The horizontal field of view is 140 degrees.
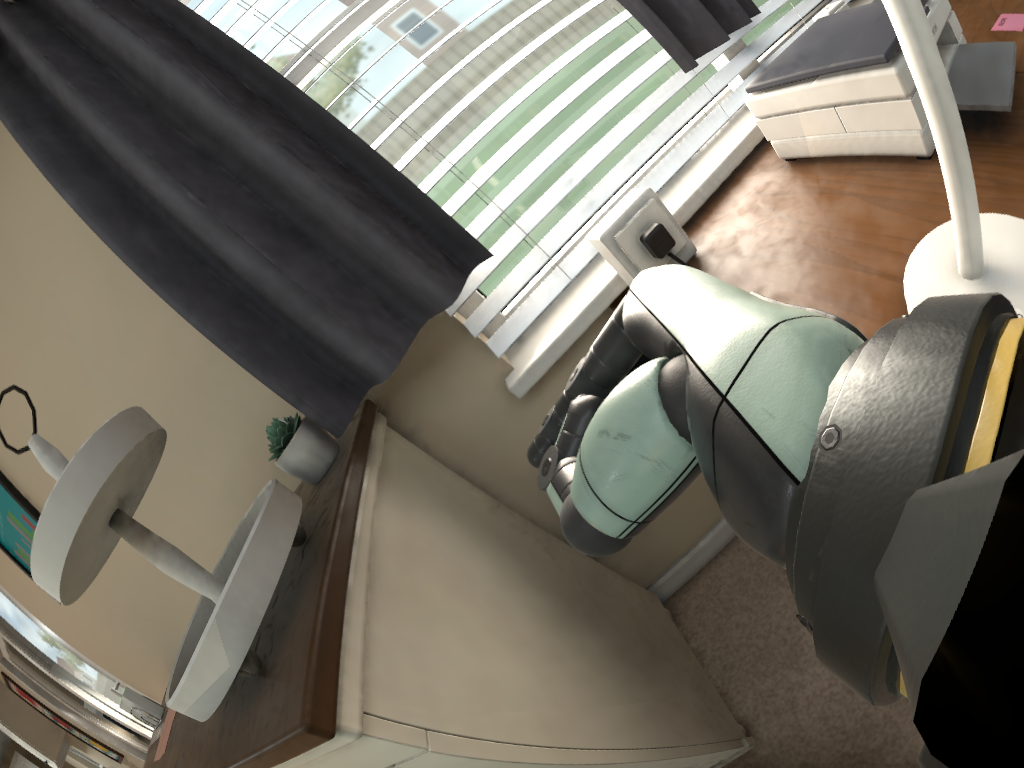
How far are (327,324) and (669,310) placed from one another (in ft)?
1.444

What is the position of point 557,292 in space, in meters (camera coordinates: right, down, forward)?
(0.068, -0.136, 0.611)

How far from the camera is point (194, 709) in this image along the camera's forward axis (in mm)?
206

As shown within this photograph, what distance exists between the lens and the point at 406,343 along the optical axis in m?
0.517

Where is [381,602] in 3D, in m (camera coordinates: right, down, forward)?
(-0.120, 0.201, 0.335)

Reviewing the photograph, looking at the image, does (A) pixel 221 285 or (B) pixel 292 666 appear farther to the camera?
(A) pixel 221 285

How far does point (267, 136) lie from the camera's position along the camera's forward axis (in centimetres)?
36.1

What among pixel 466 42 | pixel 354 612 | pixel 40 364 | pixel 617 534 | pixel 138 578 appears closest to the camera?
pixel 617 534

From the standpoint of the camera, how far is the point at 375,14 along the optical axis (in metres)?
0.464

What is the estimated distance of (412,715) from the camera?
0.245 metres

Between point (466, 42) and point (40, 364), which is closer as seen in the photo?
point (40, 364)

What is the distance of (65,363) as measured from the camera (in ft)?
1.591

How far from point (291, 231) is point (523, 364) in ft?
1.329

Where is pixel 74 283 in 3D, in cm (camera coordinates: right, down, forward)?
(-80.6, -18.5, 44.7)

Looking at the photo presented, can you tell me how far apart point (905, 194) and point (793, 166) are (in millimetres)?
234

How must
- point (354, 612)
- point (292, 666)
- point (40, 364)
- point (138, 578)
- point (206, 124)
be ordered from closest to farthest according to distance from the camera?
1. point (292, 666)
2. point (354, 612)
3. point (206, 124)
4. point (40, 364)
5. point (138, 578)

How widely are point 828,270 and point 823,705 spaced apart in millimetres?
877

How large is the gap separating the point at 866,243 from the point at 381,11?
0.763 meters

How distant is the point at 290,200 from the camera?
17.21 inches

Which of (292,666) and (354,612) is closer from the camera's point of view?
(292,666)

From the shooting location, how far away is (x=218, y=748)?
222mm

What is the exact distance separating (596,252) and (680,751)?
0.764 meters

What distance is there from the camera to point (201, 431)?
60.7 cm
